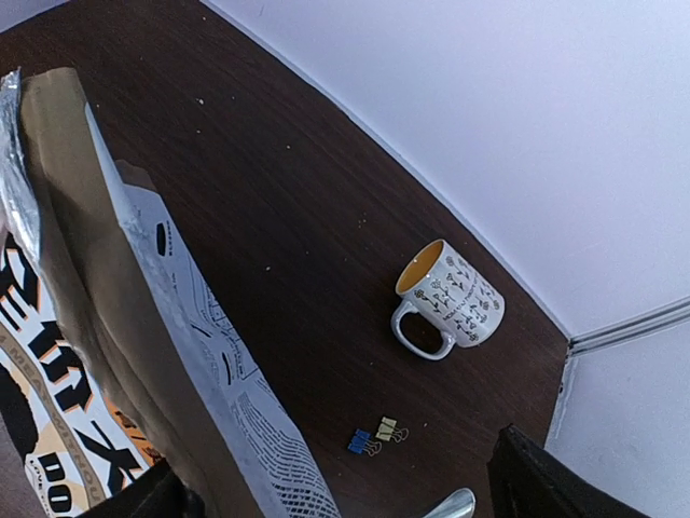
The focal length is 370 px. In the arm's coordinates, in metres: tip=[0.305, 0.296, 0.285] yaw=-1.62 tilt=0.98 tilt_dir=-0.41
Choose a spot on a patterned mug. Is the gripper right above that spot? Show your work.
Patterned mug: at (439, 286)
Going straight down, the gripper lands at: (225, 432)
Gap right in the picture ≈ 0.207 m
Gap up in the picture ≈ 0.160 m
Picture right, in the arm's axes = (cos(yaw), sin(yaw)) = (cos(-1.62), sin(-1.62)) = (-0.049, -0.999)
Picture up, in the arm's axes = (-sin(yaw), cos(yaw)) = (0.999, -0.049)
Move = gap right × picture right + gap up × picture up = 0.207 × (-0.049, -0.999) + 0.160 × (0.999, -0.049) = (0.150, -0.215) m
New position = tip + move = (0.305, 0.296) + (0.150, -0.215) = (0.455, 0.081) m
Length of the move = √(0.150² + (-0.215)²) = 0.262 m
Lined up (within 0.02 m)? 0.262 ≥ 0.02, so no
